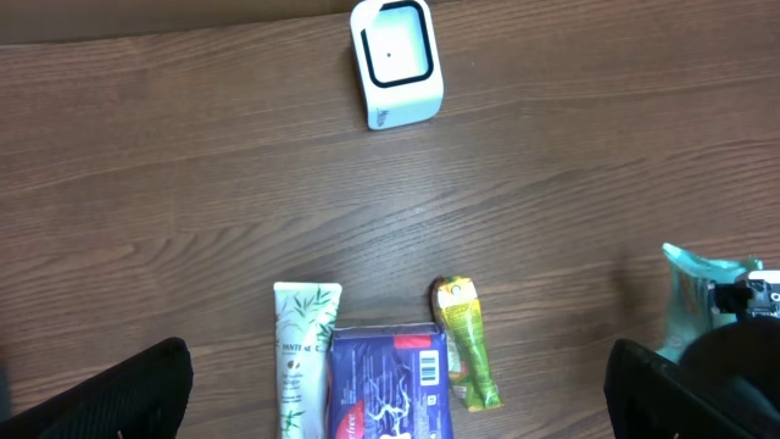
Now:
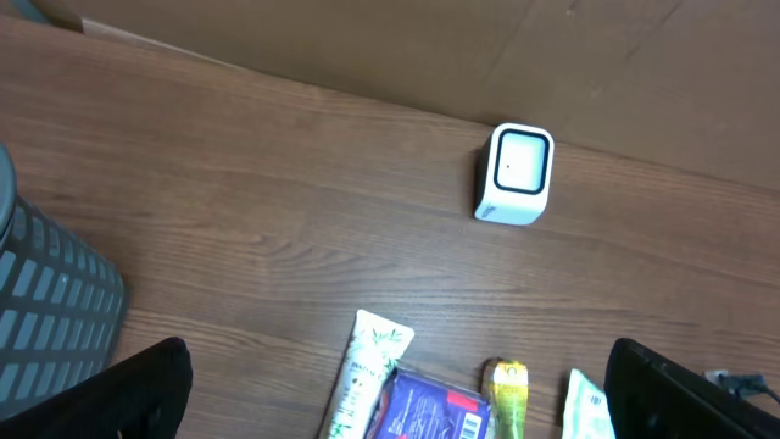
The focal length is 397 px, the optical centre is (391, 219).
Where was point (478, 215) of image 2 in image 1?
[373, 126]
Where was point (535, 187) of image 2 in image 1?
[424, 69]
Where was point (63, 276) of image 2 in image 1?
out of view
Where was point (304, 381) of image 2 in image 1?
[243, 380]
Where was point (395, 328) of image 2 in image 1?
[319, 289]
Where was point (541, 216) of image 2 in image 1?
[445, 100]
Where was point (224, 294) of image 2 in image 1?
[117, 325]
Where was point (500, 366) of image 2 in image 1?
[442, 289]
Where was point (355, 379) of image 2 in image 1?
[290, 362]
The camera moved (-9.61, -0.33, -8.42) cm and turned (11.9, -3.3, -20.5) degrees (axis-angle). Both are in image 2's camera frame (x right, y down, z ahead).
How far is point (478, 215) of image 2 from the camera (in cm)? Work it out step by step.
In image 1: (373, 126)
Lens distortion: small
With the camera's turn undone = (373, 126) rotated by (-11.9, 3.3, 20.5) degrees = (414, 212)
Disparity in x = 414 - 478 = -64 px
Pixels from centre = 414 - 391 = 23 px
Depth = (focal length × move right - pixels from centre × move ahead) / disparity = (397 × (-9.61) - 23 × (-8.42)) / (-64) = (-3815.17 - (-193.66)) / (-64) = -3621.51 / (-64) = 56.6 cm
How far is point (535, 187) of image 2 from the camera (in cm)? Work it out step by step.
In image 1: (424, 69)
Lens distortion: small
With the camera's turn undone = (424, 69) rotated by (-11.9, 3.3, 20.5) degrees = (479, 179)
Disparity in x = 479 - 535 = -56 px
Pixels from centre = 479 - 391 = 88 px
Depth = (focal length × move right - pixels from centre × move ahead) / disparity = (397 × (-9.61) - 88 × (-8.42)) / (-56) = (-3815.17 - (-740.96)) / (-56) = -3074.21 / (-56) = 54.9 cm
